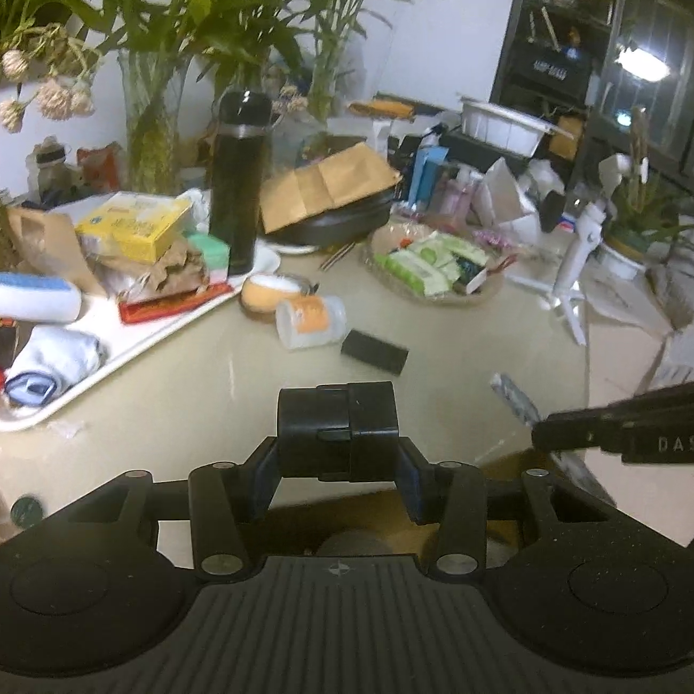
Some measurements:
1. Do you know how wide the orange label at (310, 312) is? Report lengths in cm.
Just about 3.4 centimeters.
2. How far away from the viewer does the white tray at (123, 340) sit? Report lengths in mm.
372 millimeters or so.
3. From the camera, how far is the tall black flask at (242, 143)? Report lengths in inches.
Close to 15.6 inches.
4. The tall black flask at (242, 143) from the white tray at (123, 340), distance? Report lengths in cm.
Around 25.5 centimeters.
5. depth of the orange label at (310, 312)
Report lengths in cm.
It's about 38.9 centimeters away.
